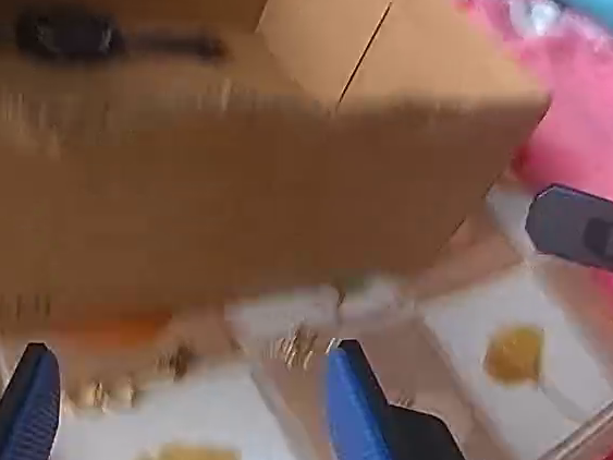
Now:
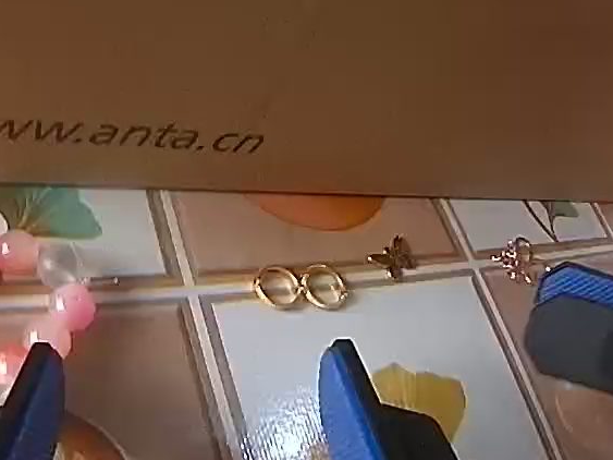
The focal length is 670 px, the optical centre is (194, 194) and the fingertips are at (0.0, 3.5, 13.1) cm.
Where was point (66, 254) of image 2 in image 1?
out of view
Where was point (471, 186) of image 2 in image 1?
[255, 287]
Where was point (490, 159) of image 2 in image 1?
[257, 270]
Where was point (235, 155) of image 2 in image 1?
[35, 311]
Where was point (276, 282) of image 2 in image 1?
[81, 391]
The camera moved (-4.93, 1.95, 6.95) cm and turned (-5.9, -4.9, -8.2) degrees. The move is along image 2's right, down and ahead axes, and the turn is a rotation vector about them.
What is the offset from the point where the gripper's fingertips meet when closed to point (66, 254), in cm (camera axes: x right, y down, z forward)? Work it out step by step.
In image 1: out of view, so can't triangulate
Estimated depth ≈ 14.4 cm
Right of the camera = (x - centre x) · depth / focal length = (66 - 194) · 14.4 / 670 = -2.8 cm
Down from the camera = (y - centre y) · depth / focal length = (254 - 194) · 14.4 / 670 = 1.3 cm
Offset = (right, down, depth) - fingertips = (-2.8, 1.3, 14.4) - (0.0, 3.5, 13.1) = (-2.8, -2.2, 1.3) cm
Would closing now pinch that exact spot? no
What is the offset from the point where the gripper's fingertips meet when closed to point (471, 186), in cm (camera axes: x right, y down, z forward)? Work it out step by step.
In image 1: (255, 287)
Lens distortion: too large to triangulate
Estimated depth ≈ 21.0 cm
Right of the camera ≈ 9.3 cm
Down from the camera ≈ -0.3 cm
Offset = (right, down, depth) - fingertips = (9.3, -0.3, 21.0) - (0.0, 3.5, 13.1) = (9.3, -3.8, 7.9) cm
Would closing now pinch that exact spot? no
